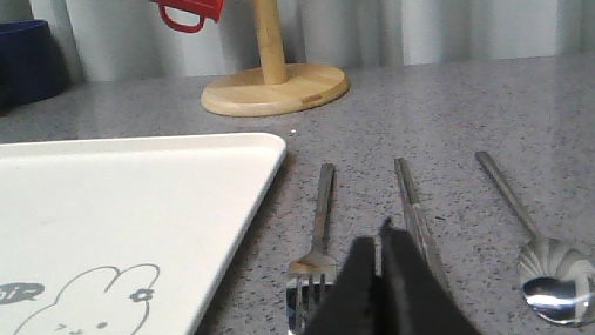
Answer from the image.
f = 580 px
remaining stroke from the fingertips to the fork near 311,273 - 12.2 cm
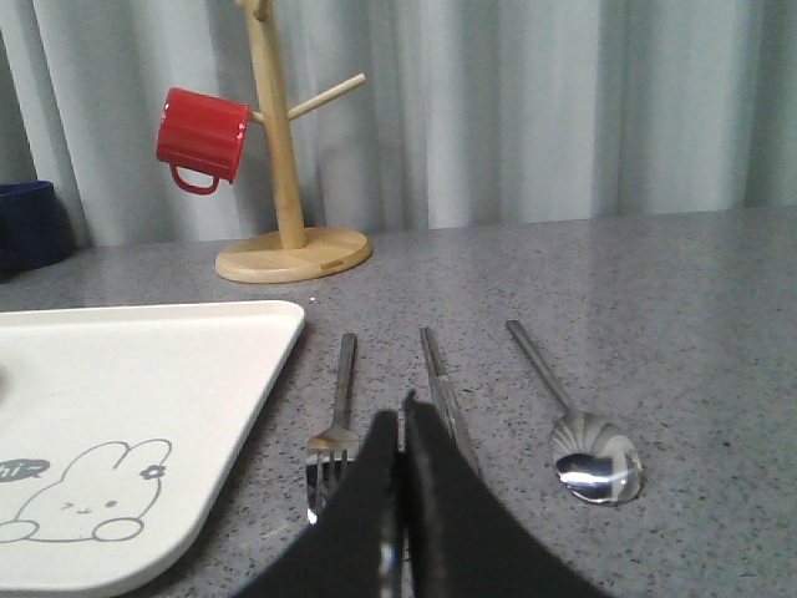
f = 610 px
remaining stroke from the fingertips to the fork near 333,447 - 12.4 cm
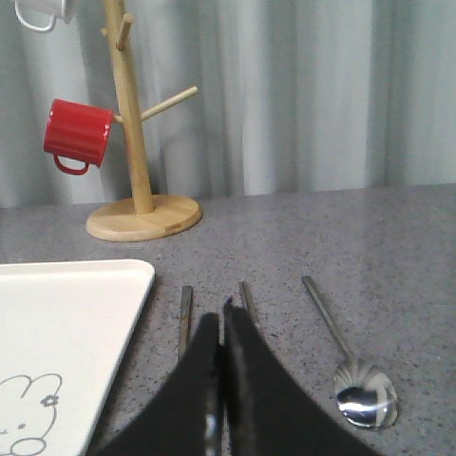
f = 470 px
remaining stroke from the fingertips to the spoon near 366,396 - 13.5 cm
